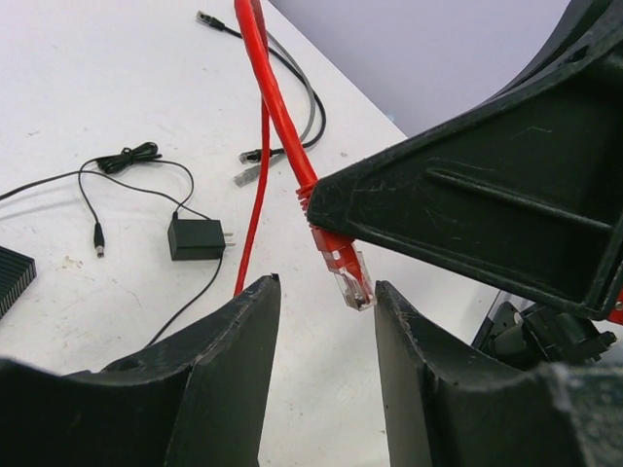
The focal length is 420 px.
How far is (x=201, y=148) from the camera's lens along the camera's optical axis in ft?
1.72

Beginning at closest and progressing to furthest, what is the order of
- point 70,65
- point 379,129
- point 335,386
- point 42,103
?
1. point 335,386
2. point 42,103
3. point 70,65
4. point 379,129

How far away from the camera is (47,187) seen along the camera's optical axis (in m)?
0.41

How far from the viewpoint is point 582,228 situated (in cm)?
10.4

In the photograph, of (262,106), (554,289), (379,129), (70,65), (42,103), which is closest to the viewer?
(554,289)

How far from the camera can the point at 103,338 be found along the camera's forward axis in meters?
0.36

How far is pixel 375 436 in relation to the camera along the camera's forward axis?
1.341 feet

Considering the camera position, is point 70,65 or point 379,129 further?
point 379,129

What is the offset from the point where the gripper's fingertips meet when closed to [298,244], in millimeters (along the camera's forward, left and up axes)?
(356, 20, 5)

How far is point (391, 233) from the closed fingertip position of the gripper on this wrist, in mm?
40

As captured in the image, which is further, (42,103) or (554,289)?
(42,103)

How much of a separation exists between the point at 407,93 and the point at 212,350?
777 millimetres

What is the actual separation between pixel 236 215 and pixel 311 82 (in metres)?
0.34

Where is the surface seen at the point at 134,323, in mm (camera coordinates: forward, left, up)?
(373, 152, -78)

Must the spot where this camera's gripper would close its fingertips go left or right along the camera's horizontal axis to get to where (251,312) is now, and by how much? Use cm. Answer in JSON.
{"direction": "left", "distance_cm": 2.0}

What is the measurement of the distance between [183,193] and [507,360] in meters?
0.44

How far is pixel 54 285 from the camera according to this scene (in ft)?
1.19

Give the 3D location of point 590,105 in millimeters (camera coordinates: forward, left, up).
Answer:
(103, -72, 33)

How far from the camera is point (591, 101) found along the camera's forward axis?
10.3 cm

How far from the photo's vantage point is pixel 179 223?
0.42 meters

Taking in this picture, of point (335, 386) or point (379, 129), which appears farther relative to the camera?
point (379, 129)

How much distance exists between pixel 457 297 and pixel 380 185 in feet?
1.67

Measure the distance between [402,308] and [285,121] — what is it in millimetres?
66

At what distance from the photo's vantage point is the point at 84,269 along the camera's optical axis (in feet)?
1.25

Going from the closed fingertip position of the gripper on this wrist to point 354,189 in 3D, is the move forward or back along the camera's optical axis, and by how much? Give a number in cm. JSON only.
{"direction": "back", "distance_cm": 3.2}

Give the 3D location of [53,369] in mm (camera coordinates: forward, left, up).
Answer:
(328, 195, -103)

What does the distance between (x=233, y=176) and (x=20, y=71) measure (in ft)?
0.81
